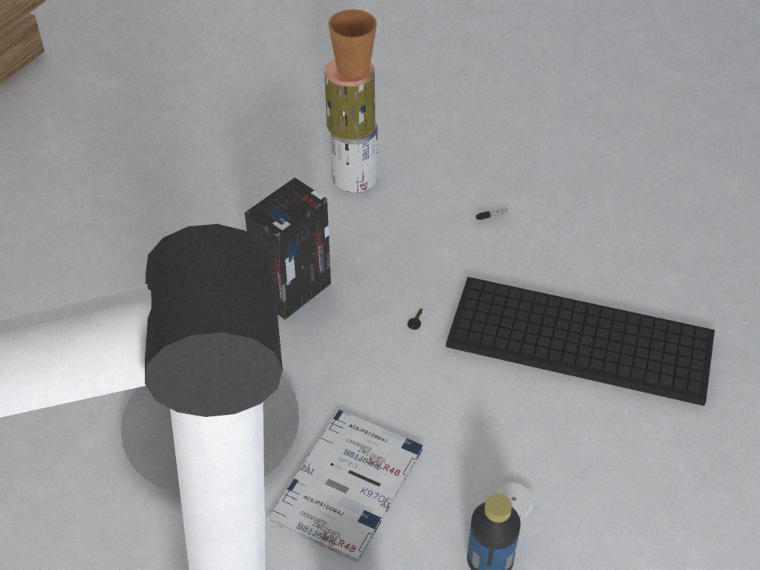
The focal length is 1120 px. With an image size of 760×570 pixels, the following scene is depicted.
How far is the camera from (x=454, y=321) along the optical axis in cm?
159.2

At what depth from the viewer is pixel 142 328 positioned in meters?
0.772

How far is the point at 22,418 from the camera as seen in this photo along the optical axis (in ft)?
4.909

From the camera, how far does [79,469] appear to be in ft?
4.737

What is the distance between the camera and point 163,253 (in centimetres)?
79.1

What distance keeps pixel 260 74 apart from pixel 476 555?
101.7 cm

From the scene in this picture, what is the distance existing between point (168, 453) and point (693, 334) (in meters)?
0.738

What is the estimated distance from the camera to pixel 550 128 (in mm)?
1895

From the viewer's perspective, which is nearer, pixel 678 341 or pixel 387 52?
pixel 678 341

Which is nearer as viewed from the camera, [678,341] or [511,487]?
[511,487]

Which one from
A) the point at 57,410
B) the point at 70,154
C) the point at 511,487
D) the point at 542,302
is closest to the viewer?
the point at 511,487

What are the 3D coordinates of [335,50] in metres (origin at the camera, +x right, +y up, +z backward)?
(-0.063, 0.334, -1.601)

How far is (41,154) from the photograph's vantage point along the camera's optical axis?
72.73 inches

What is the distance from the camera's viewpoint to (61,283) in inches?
65.25

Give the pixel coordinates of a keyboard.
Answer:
[583, 340]

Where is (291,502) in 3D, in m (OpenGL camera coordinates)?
(-0.110, -0.271, -1.400)

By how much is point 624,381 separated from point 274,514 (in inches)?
19.83

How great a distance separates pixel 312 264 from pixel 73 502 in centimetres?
45.5

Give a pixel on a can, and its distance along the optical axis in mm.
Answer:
(355,162), 1735 mm
